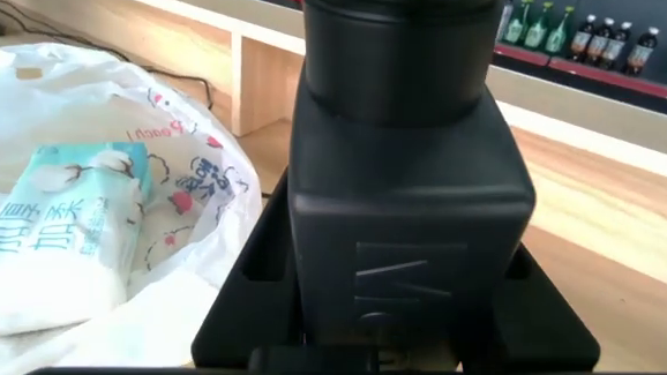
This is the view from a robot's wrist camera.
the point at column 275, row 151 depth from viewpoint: 581 mm
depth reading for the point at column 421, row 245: 62 mm
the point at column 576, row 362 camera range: 65 mm
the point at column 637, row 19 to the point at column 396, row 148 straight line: 2274 mm
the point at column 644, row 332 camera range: 394 mm
